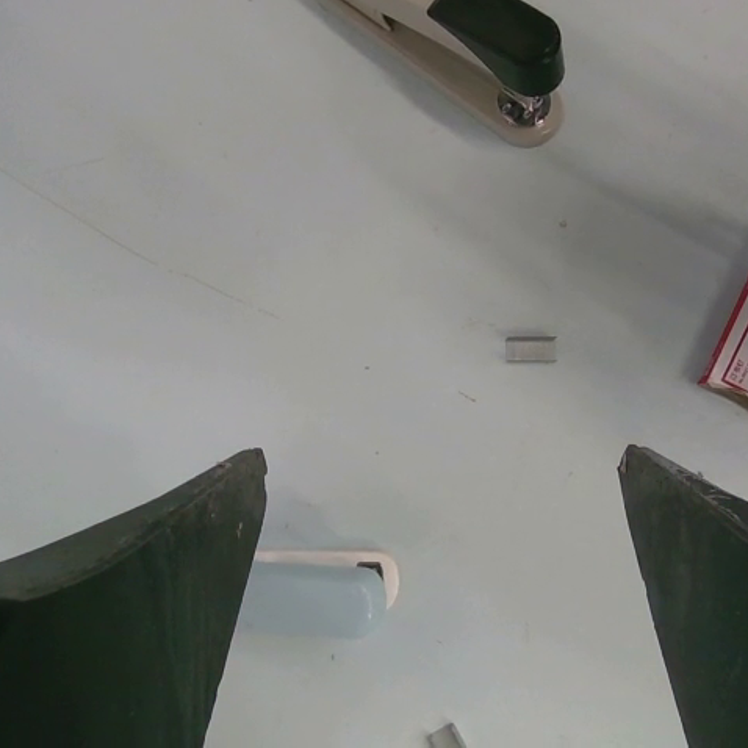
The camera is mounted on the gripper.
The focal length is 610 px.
The side-to-side move that centers the gripper on the stapler at [490, 50] is 2.2 centimetres right.
The stapler at [490, 50] has a depth from the camera of 27.4 centimetres.
